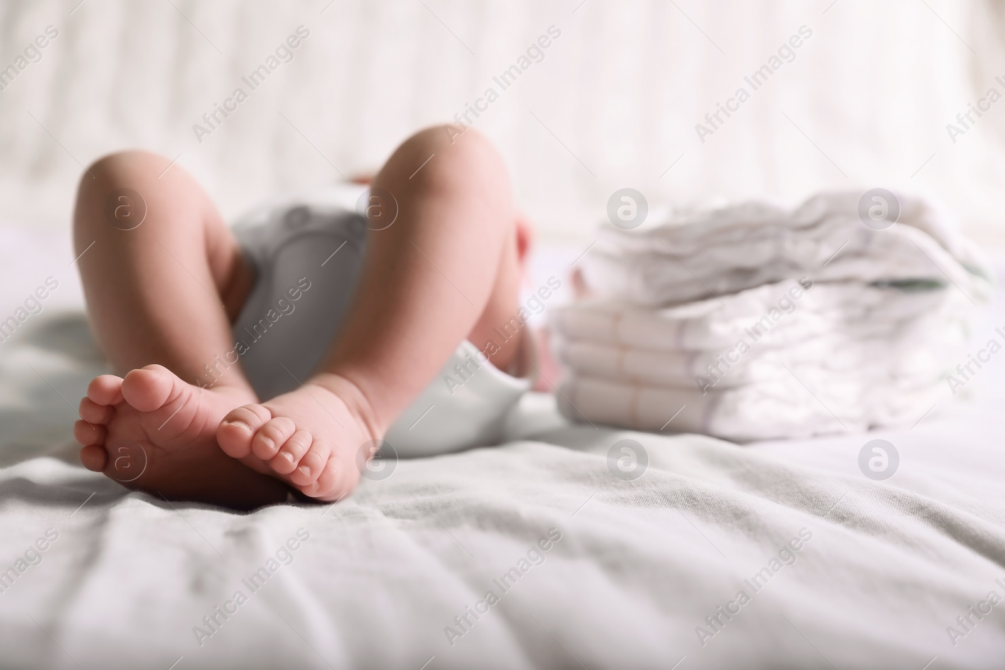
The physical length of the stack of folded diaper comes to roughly 21.0 centimeters.
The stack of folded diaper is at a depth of 48.6 centimeters.
